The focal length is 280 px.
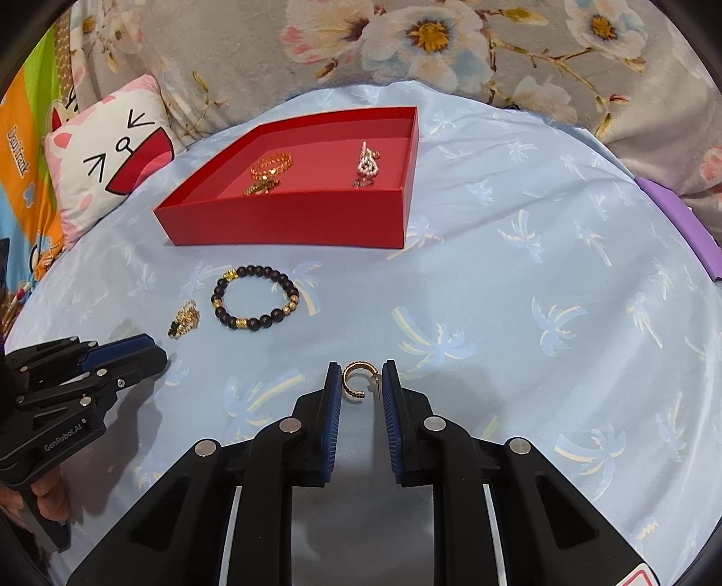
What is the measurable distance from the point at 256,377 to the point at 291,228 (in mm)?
113

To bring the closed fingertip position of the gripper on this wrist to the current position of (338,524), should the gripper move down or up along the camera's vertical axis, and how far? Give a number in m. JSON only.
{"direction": "down", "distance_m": 0.058}

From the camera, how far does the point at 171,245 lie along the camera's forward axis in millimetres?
249

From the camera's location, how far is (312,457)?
66mm

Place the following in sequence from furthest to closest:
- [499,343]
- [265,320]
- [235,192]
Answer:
1. [235,192]
2. [265,320]
3. [499,343]

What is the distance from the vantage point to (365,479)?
105mm

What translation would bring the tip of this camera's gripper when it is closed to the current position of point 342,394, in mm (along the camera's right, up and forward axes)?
(-11, -9, 4)

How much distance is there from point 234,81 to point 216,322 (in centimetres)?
55.1

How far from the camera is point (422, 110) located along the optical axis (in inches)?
13.30

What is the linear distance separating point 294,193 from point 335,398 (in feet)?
0.450

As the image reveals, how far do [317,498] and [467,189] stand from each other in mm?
273

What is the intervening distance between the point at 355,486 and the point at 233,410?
0.075 m

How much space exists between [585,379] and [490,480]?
105 mm

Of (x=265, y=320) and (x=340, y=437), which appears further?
(x=265, y=320)

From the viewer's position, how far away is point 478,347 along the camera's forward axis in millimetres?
142

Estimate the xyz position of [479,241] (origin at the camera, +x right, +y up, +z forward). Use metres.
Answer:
(0.086, 0.046, 0.191)

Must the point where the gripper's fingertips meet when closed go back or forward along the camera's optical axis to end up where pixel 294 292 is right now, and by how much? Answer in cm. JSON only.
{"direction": "forward", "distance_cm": 4.7}

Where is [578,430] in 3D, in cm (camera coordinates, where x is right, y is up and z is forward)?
(11.0, -6.5, 10.0)

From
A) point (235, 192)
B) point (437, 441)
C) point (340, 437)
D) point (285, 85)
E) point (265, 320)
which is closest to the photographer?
point (437, 441)

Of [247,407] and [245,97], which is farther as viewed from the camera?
[245,97]

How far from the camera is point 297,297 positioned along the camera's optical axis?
178mm

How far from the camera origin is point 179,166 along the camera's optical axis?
1.341ft

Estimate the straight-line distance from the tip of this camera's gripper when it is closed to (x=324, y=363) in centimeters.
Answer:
2.8

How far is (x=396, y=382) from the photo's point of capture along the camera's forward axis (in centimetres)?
10.1

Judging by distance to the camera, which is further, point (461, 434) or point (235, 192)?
point (235, 192)

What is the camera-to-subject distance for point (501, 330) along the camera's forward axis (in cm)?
14.7

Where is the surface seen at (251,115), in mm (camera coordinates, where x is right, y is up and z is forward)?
(-243, 412, 475)
